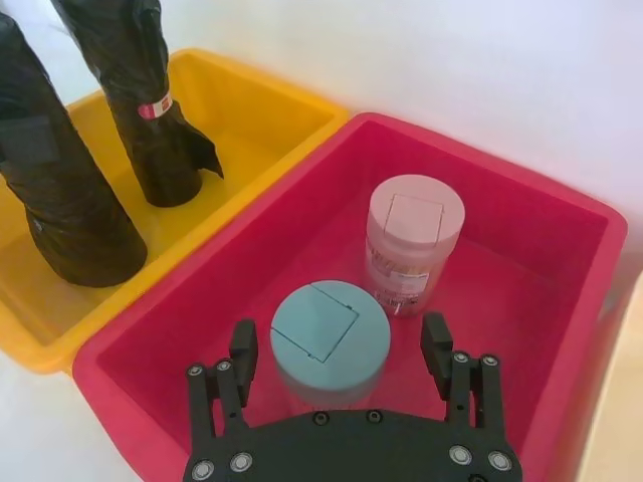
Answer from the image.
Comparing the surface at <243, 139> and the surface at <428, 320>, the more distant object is the surface at <243, 139>.
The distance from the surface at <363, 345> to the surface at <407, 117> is 187 millimeters.
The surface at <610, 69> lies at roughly 194 millimeters from the camera.
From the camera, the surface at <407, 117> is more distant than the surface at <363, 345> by 126 millimeters.
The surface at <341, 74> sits 293 millimeters from the camera.
